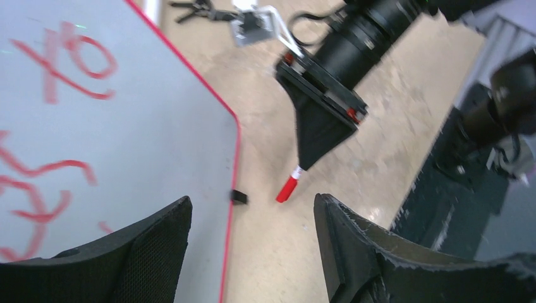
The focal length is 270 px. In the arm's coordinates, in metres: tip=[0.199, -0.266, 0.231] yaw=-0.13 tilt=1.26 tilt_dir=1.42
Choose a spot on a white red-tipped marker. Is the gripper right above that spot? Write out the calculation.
White red-tipped marker: pixel (287, 189)
Going straight down, the gripper lands at: (252, 241)
Offset right in the picture: about 0.042 m
Offset up in the picture: about 0.057 m
Picture right, in the arm's axes = (cos(yaw), sin(yaw)) = (cos(-0.13), sin(-0.13)) = (0.992, -0.130)
Picture up, in the arm's axes = (-sin(yaw), cos(yaw)) = (0.130, 0.992)
Move = offset right * picture right + offset up * picture up = 0.042 * (0.992, -0.130) + 0.057 * (0.130, 0.992) = (0.049, 0.051) m
Goal = tip + move = (0.199, -0.266) + (0.049, 0.051) = (0.248, -0.215) m
Length of the move = sqrt(0.049^2 + 0.051^2) = 0.071 m
Lined up (within 0.02 m)? 0.071 >= 0.02, so no
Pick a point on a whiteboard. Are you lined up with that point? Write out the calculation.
Whiteboard: pixel (119, 126)
Going straight down, the gripper lands at: (252, 241)
Offset right in the picture: about -0.098 m
Offset up in the picture: about 0.057 m
Picture right, in the arm's axes = (cos(yaw), sin(yaw)) = (cos(-0.13), sin(-0.13)) = (0.992, -0.130)
Picture up, in the arm's axes = (-sin(yaw), cos(yaw)) = (0.130, 0.992)
Move = offset right * picture right + offset up * picture up = -0.098 * (0.992, -0.130) + 0.057 * (0.130, 0.992) = (-0.090, 0.069) m
Goal = tip + move = (0.199, -0.266) + (-0.090, 0.069) = (0.109, -0.197) m
Length of the move = sqrt((-0.090)^2 + 0.069^2) = 0.113 m
Lined up (within 0.02 m)? 0.113 >= 0.02, so no
